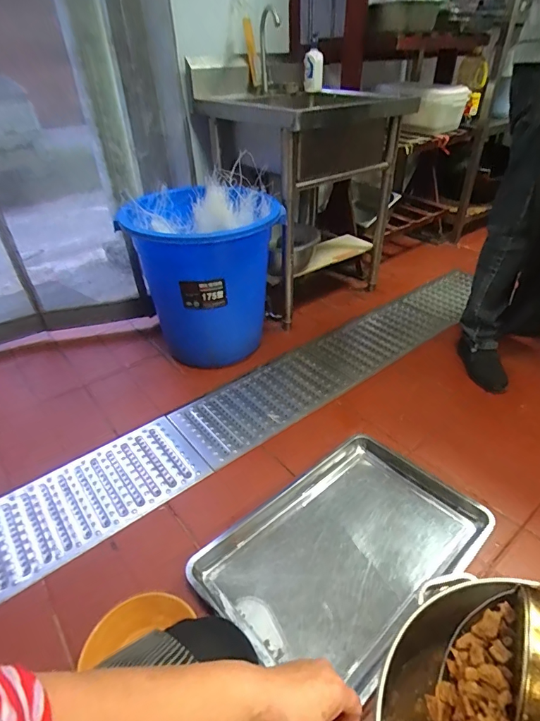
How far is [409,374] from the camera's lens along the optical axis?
1395 millimetres

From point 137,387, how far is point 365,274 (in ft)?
3.92

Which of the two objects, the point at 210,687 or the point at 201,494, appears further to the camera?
the point at 201,494

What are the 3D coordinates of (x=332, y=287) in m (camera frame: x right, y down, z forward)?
(0.296, -0.346, 1.974)

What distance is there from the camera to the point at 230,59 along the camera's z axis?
1660 millimetres

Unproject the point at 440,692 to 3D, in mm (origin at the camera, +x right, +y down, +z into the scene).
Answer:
(162, 315, 396)

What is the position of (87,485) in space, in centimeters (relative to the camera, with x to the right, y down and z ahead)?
(-47.0, 32.0, 106.9)

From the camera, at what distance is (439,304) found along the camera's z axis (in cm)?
181.0

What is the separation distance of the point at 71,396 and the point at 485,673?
1279mm

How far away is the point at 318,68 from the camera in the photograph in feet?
5.35

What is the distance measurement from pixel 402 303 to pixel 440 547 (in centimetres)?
110.1

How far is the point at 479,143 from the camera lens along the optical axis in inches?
80.23

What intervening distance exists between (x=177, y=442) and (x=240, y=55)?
1.54 meters

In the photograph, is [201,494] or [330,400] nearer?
[201,494]

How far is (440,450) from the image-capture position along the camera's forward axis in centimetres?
113.2

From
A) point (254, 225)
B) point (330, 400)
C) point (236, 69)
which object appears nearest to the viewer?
point (254, 225)

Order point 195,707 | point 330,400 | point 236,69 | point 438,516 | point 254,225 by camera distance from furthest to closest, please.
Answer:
point 236,69 → point 330,400 → point 254,225 → point 438,516 → point 195,707

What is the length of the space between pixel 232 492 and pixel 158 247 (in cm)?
71.0

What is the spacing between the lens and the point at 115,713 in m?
0.31

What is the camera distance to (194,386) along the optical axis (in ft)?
4.71

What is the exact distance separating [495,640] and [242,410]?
0.94 m

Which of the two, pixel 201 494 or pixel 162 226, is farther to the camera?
pixel 162 226

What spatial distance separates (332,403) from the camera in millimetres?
1313
